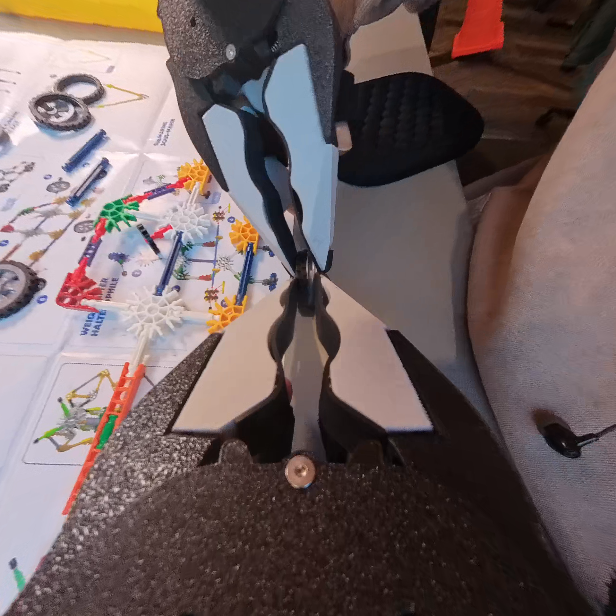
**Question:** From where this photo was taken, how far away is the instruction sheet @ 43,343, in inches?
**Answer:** 6.6 inches.

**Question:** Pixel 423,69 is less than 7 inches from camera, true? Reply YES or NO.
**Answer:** NO.

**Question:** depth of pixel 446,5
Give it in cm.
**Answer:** 204.6 centimeters.

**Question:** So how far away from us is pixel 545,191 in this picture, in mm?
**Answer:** 148 millimeters.

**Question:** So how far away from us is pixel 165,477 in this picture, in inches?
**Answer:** 2.1 inches.

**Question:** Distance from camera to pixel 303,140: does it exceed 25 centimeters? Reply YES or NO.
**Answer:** NO.

